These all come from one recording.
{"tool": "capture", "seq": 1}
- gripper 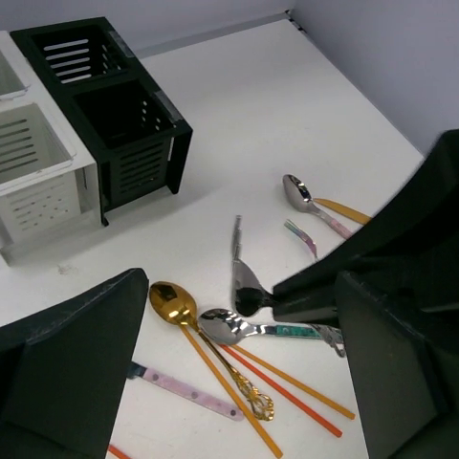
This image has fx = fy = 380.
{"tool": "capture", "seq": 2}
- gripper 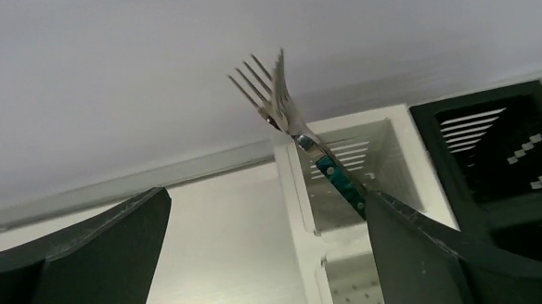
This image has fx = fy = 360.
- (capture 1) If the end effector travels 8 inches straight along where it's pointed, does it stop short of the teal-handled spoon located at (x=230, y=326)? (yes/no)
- no
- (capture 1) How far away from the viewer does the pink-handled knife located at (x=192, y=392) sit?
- Maybe 15.7 inches.
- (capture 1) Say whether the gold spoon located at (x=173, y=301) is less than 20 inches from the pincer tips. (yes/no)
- yes
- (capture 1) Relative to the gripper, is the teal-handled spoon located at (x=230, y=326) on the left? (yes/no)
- yes
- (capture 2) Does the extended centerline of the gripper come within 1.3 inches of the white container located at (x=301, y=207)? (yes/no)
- no
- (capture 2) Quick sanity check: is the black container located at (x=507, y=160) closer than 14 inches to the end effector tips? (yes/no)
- yes
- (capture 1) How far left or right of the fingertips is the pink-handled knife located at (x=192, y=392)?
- That's 2.4 inches to the left.
